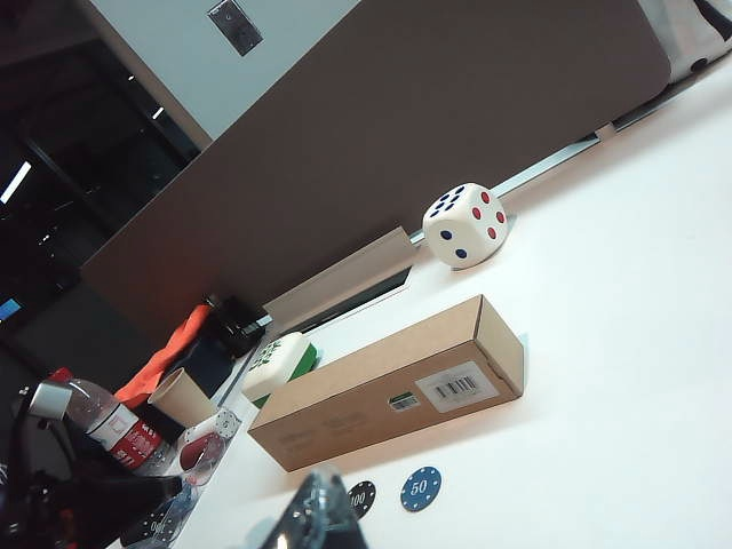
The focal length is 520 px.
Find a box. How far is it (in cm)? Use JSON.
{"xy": [389, 382], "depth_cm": 45.4}
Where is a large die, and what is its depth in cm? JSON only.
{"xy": [467, 224], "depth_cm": 63.6}
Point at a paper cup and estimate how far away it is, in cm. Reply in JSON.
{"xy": [183, 397], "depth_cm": 85.5}
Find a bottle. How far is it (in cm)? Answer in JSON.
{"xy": [108, 424], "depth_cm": 79.3}
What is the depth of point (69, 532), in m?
0.350
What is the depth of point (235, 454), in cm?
70.6
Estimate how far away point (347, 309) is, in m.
0.868
